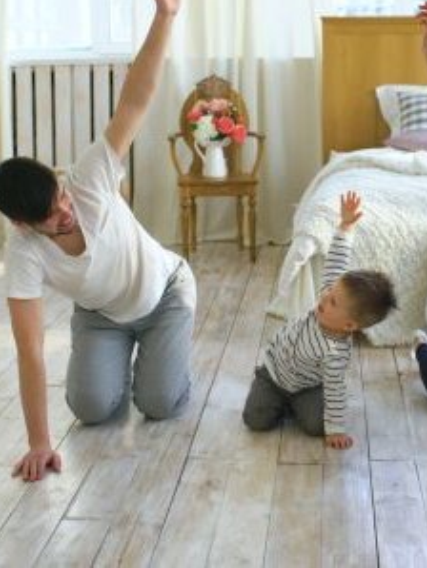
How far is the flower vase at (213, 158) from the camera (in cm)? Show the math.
Endpoints: (211, 141), (211, 179)
Physical span ≈ 18.8 cm
Span in pixels = 179 − 141 = 38 px
Focal length ≈ 1070 px
Depth = focal length × physical span / span in pixels = 1070 × 18.8 / 38 = 529.4 cm
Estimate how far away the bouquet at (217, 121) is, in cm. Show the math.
Endpoints: (187, 122), (245, 122)
Physical span ≈ 27.9 cm
Span in pixels = 245 − 187 = 58 px
Depth = focal length × physical span / span in pixels = 1070 × 27.9 / 58 = 514.7 cm
